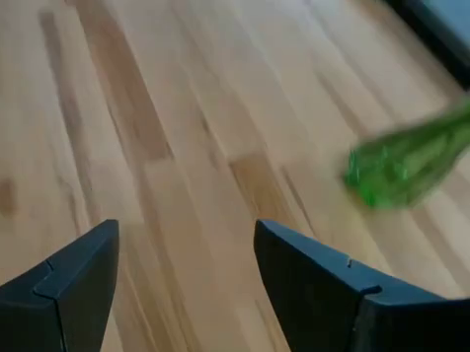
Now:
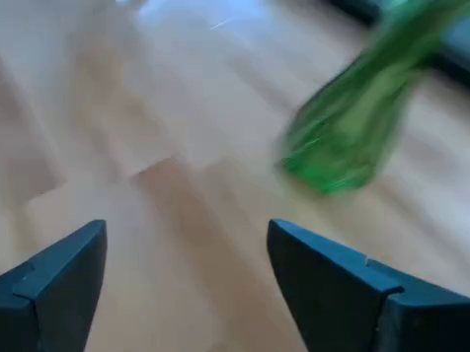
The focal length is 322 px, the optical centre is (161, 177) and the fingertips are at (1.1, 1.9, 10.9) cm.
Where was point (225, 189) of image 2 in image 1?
[293, 191]
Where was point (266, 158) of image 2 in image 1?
[332, 169]
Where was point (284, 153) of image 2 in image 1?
[348, 169]
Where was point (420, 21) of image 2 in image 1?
out of view
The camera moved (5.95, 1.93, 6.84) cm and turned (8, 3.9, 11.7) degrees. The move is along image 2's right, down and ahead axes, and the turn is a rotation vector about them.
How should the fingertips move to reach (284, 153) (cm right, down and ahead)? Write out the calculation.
Match in image 1: (348, 169)
Lens distortion: small
With the camera's turn undone = (348, 169) rotated by (-8, -3.9, -11.7) degrees = (319, 179)
Parallax in x = 319 - 284 = 35 px
Pixels from centre = 319 - 161 = 158 px
Depth = (focal length * move right - pixels from centre * move ahead) / parallax = (322 * 5.95 - 158 * 6.84) / 35 = (1915.9 - 1080.72) / 35 = 835.18 / 35 = 23.9 cm
Right of the camera = (x - centre x) * depth / focal length = (284 - 161) * 23.9 / 322 = 9.1 cm
Down from the camera = (y - centre y) * depth / focal length = (153 - 177) * 23.9 / 322 = -1.8 cm
Offset = (right, down, depth) - fingertips = (9.1, -1.8, 23.9) - (1.1, 1.9, 10.9) = (8.0, -3.7, 13.0) cm
Is that point where the fingertips would close? no
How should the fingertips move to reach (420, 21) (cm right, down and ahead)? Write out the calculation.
Match in image 1: out of view, so can't triangulate
Depth ~ 13.9 cm
Right of the camera ~ 11.3 cm
Down from the camera ~ -6.9 cm
Offset = (right, down, depth) - fingertips = (11.3, -6.9, 13.9) - (1.1, 1.9, 10.9) = (10.2, -8.8, 3.0) cm
Is that point where the fingertips would close? no
